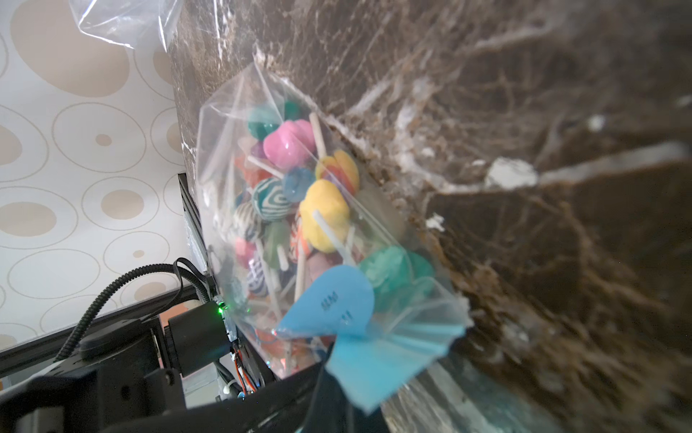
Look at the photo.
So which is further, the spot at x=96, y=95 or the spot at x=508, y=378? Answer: spot at x=96, y=95
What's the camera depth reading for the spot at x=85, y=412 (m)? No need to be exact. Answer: 0.10
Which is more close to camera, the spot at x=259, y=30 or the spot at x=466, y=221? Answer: spot at x=466, y=221
